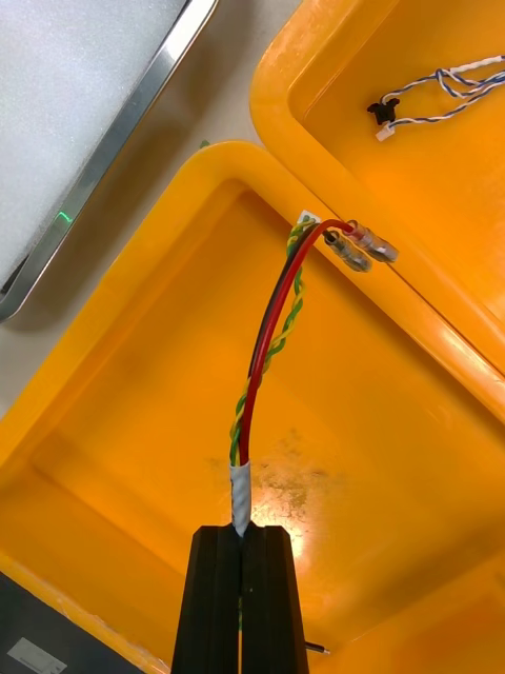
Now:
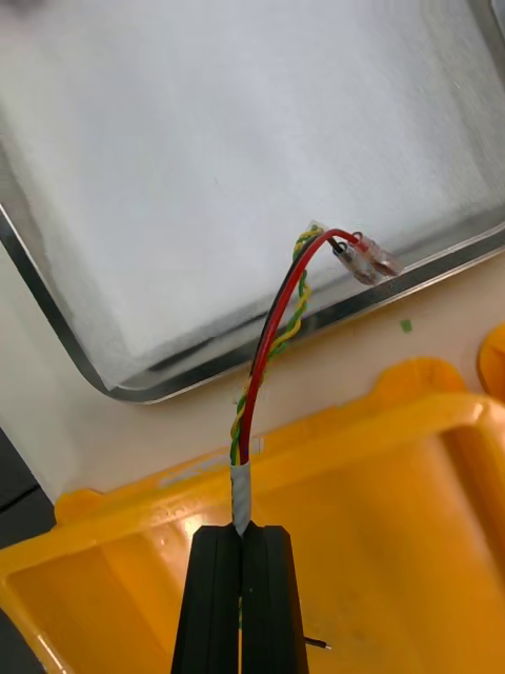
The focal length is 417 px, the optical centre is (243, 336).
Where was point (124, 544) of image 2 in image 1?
[82, 474]
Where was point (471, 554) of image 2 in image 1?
[377, 348]
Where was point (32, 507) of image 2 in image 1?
out of view
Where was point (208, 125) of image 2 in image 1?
out of view
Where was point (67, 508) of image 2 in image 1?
[20, 459]
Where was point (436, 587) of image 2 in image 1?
[362, 396]
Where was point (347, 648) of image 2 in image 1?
[316, 493]
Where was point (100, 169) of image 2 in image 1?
out of view
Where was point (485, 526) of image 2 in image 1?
[374, 313]
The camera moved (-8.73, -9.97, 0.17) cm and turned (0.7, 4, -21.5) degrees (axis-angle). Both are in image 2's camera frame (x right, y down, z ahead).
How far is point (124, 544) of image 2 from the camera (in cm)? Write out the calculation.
Match in image 1: (82, 474)
Lens distortion: small
Corrected for the turn = (82, 474) rotated by (-0.7, -4, 21.5) degrees = (5, 408)
Shift in y = 408 - 544 = -136 px
Pixels from centre = 408 - 336 = 72 px
Depth = (focal length * move down - pixels from centre * move ahead) / shift = (417 * (-9.97) - 72 * 0.17) / (-136) = (-4157.49 - 12.24) / (-136) = -4169.73 / (-136) = 30.7 cm
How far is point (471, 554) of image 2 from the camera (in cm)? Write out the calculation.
Match in image 1: (377, 348)
Lens distortion: small
Corrected for the turn = (377, 348) rotated by (-0.7, -4, 21.5) degrees = (332, 395)
Shift in y = 395 - 554 = -159 px
Pixels from centre = 395 - 336 = 59 px
Depth = (focal length * move down - pixels from centre * move ahead) / shift = (417 * (-9.97) - 59 * 0.17) / (-159) = (-4157.49 - 10.03) / (-159) = -4167.52 / (-159) = 26.2 cm
